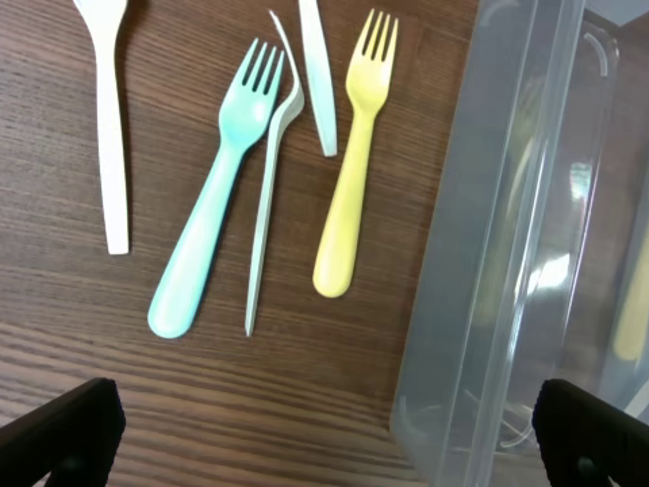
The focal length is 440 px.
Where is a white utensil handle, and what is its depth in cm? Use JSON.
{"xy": [110, 135], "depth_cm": 21.5}
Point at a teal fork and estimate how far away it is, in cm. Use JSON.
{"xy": [248, 102], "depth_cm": 23.1}
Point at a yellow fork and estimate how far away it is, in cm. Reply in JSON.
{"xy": [368, 79], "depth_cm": 24.9}
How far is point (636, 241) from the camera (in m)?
0.307
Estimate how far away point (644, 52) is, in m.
0.304
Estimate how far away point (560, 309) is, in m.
0.292
